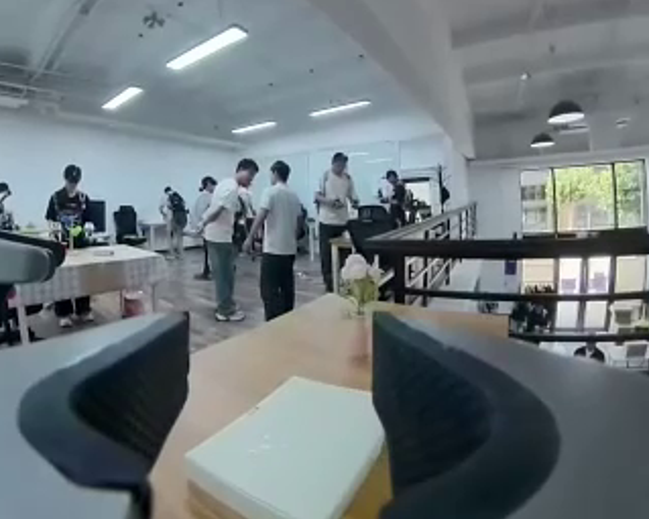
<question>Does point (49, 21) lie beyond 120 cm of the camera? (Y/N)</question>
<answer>Y</answer>
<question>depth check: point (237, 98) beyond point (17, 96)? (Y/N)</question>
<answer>Y</answer>
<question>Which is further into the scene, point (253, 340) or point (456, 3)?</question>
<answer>point (456, 3)</answer>
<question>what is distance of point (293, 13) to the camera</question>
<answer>299 cm</answer>
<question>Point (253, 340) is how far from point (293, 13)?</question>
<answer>385 cm</answer>
